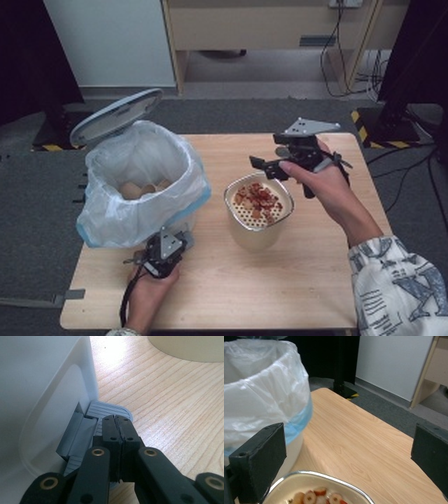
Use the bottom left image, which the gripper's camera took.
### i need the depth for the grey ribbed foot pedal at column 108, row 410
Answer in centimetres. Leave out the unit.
11.8

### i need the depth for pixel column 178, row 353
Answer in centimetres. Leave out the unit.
17.4

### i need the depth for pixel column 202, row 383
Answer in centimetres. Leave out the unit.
15.4

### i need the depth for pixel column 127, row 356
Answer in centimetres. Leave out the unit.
18.5

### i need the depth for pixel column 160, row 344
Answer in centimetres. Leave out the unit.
18.4

